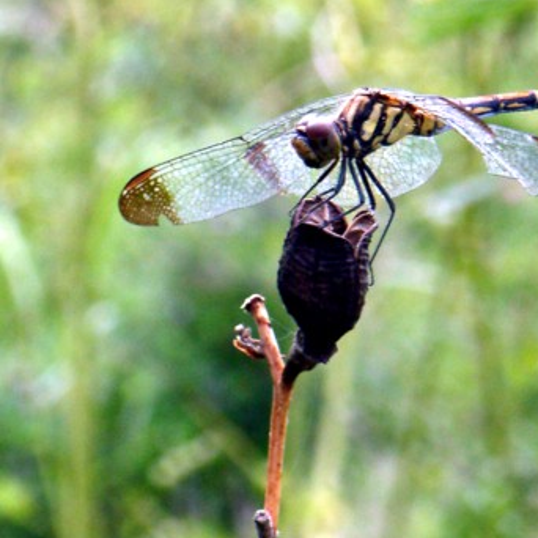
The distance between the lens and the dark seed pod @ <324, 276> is 167 millimeters.
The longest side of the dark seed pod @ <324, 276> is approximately 14 millimeters.
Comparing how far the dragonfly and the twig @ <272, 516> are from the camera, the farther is the dragonfly.
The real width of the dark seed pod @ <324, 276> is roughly 8 millimeters.
